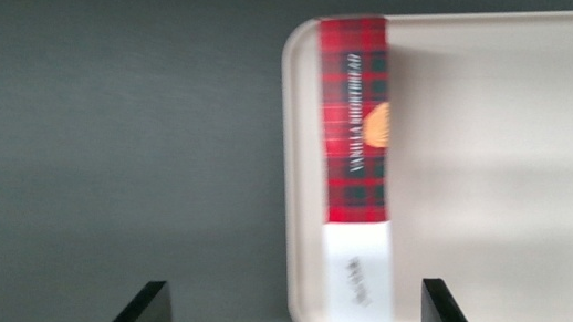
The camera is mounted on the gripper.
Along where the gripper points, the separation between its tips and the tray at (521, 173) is 18.4 cm.
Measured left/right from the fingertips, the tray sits 17.2 cm right.
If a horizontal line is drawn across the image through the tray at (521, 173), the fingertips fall below it.
